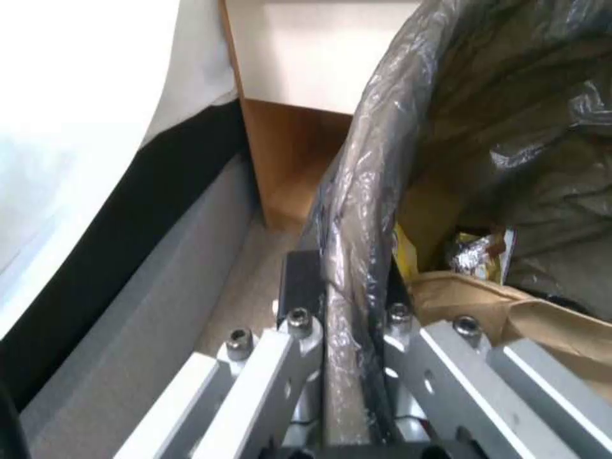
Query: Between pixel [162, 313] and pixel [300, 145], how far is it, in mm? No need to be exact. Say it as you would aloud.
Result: Four hundred thirty-five millimetres.
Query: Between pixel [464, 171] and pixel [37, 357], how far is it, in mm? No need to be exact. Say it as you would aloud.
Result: Five hundred millimetres.
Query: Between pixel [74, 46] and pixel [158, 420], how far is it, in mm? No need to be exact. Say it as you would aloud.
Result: Three hundred seventy-nine millimetres.
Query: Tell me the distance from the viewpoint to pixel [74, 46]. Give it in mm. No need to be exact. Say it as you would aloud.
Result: Three hundred thirty millimetres.
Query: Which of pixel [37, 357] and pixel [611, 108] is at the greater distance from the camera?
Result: Pixel [37, 357].
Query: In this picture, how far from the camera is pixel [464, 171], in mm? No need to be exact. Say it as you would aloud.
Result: Two hundred seven millimetres.
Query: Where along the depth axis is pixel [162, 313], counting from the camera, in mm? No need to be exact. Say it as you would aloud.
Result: Five hundred fifty-four millimetres.
